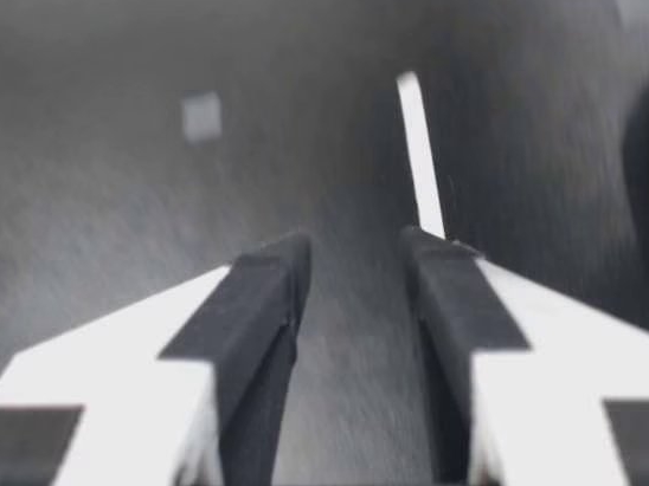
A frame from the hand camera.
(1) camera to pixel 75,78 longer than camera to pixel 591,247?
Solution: yep
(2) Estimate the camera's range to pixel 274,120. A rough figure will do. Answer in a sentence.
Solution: Measured from the camera, pixel 274,120 is 37 cm away.
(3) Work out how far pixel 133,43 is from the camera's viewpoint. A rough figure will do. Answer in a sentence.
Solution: Along the camera's viewing axis, pixel 133,43 is 43 cm out.
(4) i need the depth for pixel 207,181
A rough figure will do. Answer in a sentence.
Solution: Looking through the camera, pixel 207,181 is about 37 cm away.
